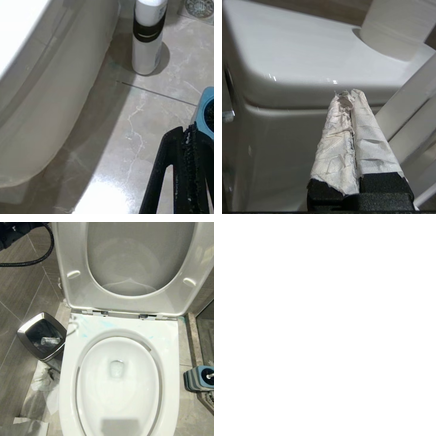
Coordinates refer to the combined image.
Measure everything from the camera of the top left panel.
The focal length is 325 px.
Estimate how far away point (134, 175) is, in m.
0.70
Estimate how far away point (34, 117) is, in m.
0.58
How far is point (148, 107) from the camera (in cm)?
74.3
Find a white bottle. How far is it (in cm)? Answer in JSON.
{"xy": [148, 24], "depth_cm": 59.6}
